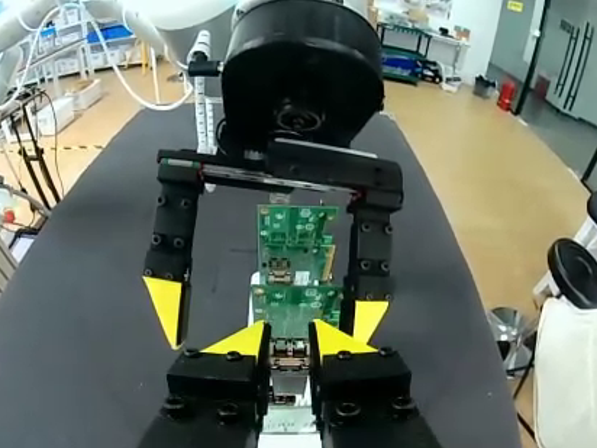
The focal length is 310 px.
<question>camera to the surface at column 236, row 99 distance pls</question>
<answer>12.0 centimeters</answer>
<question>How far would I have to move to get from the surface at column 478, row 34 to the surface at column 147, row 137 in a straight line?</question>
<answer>458.3 centimeters</answer>
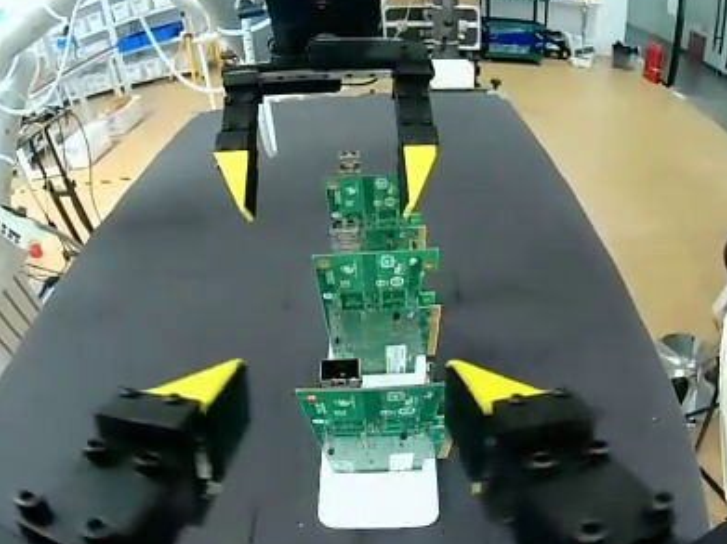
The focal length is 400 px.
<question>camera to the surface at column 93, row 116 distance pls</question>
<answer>296.7 centimeters</answer>
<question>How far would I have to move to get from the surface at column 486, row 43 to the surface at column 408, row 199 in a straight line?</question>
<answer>370.3 centimeters</answer>
